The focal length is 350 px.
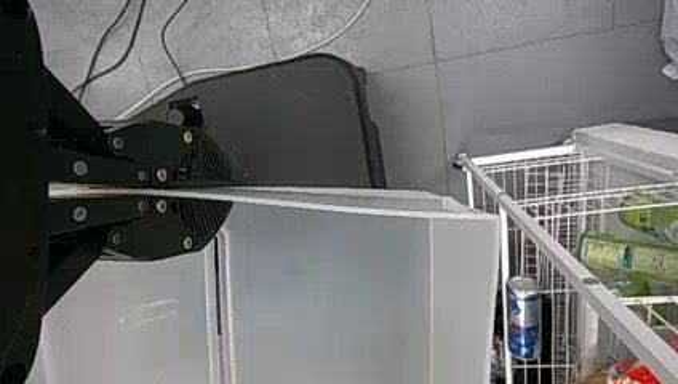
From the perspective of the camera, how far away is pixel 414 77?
914 mm

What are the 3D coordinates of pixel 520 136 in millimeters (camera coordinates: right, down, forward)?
(479, -142, 911)

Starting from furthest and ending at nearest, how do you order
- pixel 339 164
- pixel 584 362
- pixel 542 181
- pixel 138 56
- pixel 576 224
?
pixel 138 56, pixel 542 181, pixel 576 224, pixel 339 164, pixel 584 362

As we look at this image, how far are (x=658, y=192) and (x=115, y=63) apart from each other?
1.32 metres

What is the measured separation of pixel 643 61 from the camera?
2.688ft

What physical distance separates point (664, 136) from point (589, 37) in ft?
0.99

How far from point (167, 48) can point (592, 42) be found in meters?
1.12

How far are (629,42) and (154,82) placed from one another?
126.2 cm

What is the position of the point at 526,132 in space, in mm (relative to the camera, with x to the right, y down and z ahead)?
(493, -154, 905)

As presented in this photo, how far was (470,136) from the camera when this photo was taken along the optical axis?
932mm

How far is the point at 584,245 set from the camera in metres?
0.54

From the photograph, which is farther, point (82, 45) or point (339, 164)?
point (82, 45)

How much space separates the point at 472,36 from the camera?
0.86m

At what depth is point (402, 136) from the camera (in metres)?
0.96

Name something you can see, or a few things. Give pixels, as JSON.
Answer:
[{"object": "wire rack", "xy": [552, 247]}, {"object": "white bin", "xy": [344, 295]}]

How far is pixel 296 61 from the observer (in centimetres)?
62.6

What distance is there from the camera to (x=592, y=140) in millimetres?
774
